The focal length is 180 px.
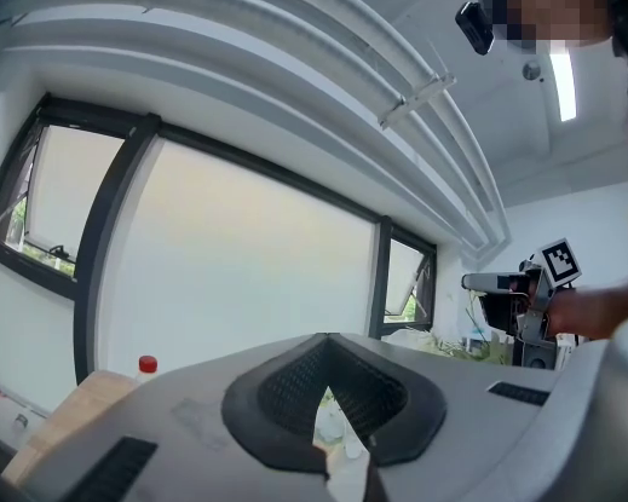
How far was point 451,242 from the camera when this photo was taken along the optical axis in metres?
1.66

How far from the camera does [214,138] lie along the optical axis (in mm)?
783

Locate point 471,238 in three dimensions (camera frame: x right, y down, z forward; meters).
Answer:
(1.965, -0.139, 1.844)

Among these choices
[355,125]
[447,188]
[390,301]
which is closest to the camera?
[355,125]

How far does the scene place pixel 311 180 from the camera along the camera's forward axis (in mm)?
1084

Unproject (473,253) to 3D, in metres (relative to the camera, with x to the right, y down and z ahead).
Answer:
(2.199, 0.050, 2.023)

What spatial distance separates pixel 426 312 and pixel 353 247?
1204mm

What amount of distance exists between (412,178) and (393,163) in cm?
20.8

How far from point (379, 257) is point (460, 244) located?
113.0 cm

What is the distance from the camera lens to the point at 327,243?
1171 millimetres

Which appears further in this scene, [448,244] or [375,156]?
[448,244]

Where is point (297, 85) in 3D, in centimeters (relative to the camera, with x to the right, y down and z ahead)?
(-8.5, -75.7, 65.5)

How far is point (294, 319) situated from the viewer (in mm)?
1014

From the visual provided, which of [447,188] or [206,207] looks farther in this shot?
[447,188]

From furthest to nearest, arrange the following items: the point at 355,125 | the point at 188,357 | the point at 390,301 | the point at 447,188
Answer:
the point at 390,301
the point at 447,188
the point at 355,125
the point at 188,357

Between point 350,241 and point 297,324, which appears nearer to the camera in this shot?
point 297,324

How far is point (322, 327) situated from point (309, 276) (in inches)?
13.24

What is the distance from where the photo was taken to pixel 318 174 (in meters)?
1.02

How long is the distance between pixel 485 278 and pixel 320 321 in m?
0.99

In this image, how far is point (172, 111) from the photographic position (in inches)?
23.26

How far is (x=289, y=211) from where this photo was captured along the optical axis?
1056 millimetres

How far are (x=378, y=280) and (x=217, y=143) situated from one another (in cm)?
131.6

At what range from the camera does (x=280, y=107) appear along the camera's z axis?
2.298 ft
